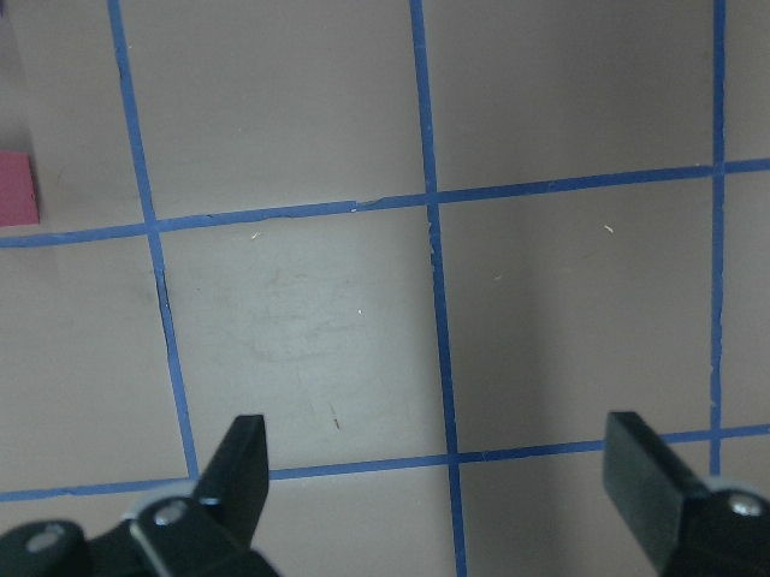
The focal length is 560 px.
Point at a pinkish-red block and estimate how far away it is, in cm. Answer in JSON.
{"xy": [17, 191], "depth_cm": 45.7}
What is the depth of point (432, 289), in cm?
49.1
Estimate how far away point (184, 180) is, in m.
0.474
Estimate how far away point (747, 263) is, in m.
0.485
